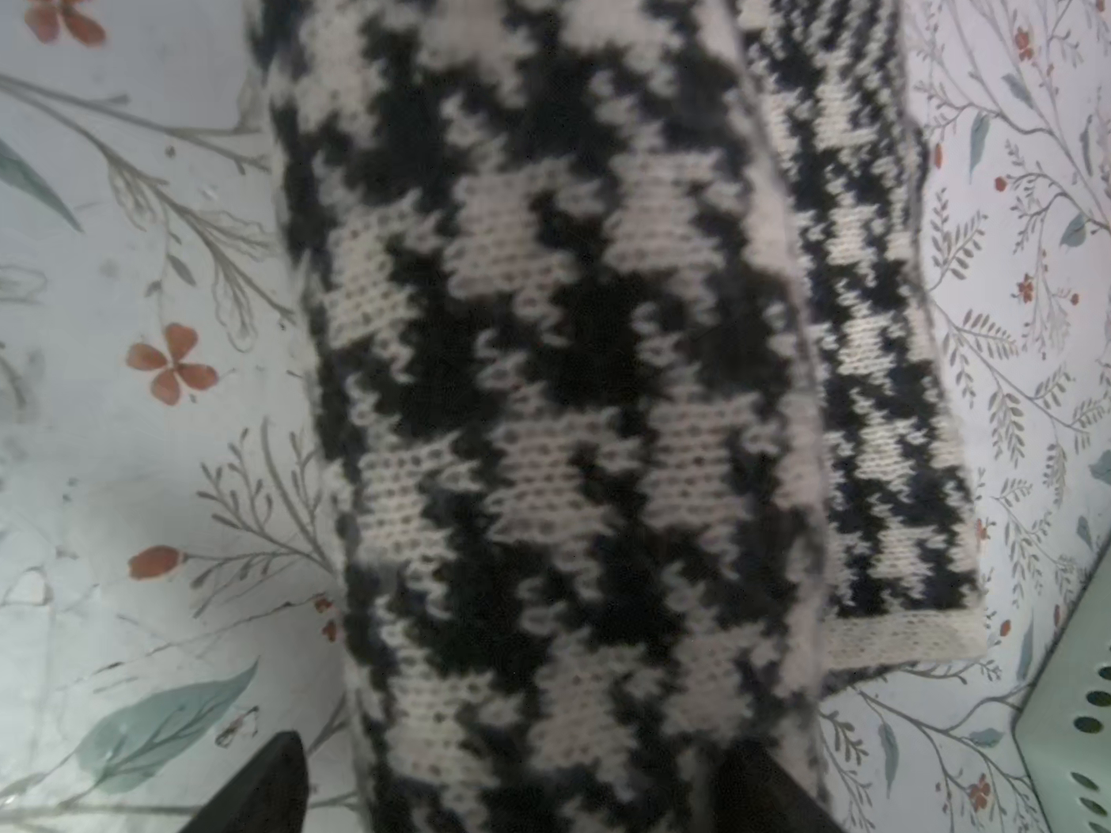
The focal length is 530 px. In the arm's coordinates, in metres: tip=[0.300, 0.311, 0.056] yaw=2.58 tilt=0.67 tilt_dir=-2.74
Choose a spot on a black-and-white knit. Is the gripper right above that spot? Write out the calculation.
Black-and-white knit: pixel (536, 219)
Spot straight below the gripper: (514, 770)
Error right in the image ≈ -0.012 m, ignoring height (the point only appears right of the landing spot because of the viewpoint)
Error up in the image ≈ 0.079 m
Image right, in the arm's axes = (cos(yaw), sin(yaw)) = (cos(2.58), sin(2.58)) = (-0.846, 0.533)
Image up, in the arm's axes = (-sin(yaw), cos(yaw)) = (-0.533, -0.846)
Move = error right * image right + error up * image up = -0.012 * (-0.846, 0.533) + 0.079 * (-0.533, -0.846) = (-0.032, -0.073) m
New position = tip + move = (0.300, 0.311) + (-0.032, -0.073) = (0.268, 0.238) m
Distance to move = sqrt((-0.032)^2 + (-0.073)^2) = 0.080 m
Lined up (within 0.02 m)? 0.080 >= 0.02, so no
